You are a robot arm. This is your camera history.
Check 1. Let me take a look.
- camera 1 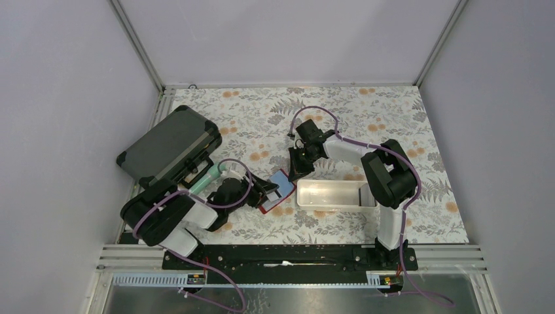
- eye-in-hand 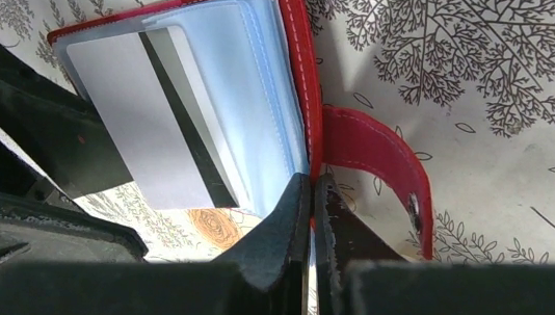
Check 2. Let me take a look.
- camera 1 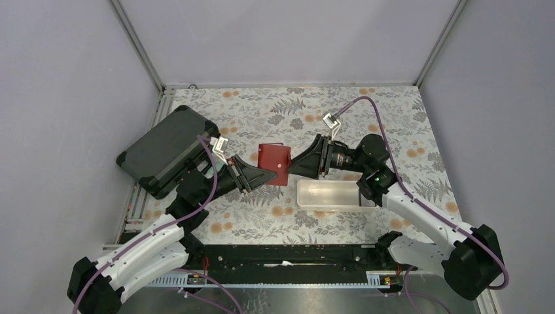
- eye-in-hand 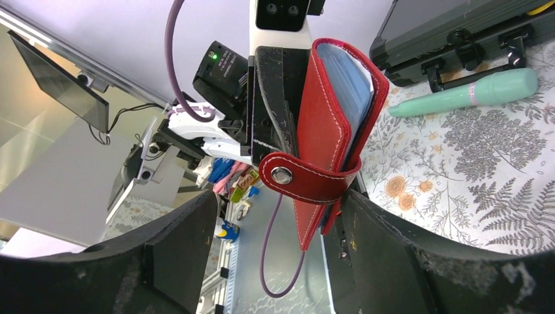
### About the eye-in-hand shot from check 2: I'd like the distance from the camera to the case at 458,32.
16.8 inches

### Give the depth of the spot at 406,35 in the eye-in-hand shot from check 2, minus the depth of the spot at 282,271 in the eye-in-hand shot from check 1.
16.4 inches

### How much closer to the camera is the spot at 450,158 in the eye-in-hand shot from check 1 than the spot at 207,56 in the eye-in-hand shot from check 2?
6.3 inches

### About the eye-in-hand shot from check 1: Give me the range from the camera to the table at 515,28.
4.0 inches

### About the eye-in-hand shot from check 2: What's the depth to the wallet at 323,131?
5.2 inches

